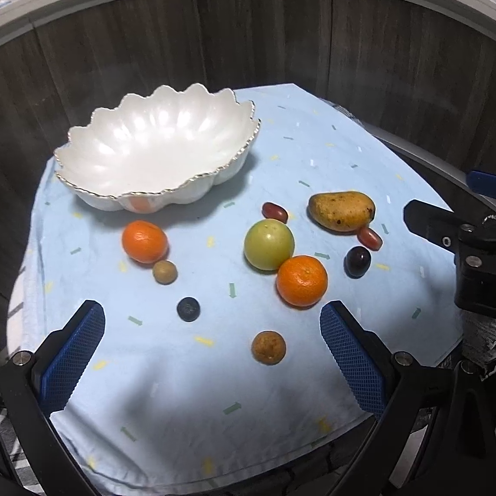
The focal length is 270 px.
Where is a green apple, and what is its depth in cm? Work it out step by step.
Pixel: (269, 242)
Edges: (249, 262), (287, 226)
Span in the image = sqrt((287 - 249)**2 + (262 - 226)**2) = 52 px
True span ~ 4.8 cm
Distance = focal length * true span / span in the image = 270 * 4.8 / 52 = 24.9 cm
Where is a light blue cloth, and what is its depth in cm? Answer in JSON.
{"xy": [172, 406], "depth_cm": 17.7}
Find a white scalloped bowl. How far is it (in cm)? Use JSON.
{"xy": [158, 150], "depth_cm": 39.8}
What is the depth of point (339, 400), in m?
0.162
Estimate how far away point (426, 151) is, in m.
0.429
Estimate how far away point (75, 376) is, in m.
0.076
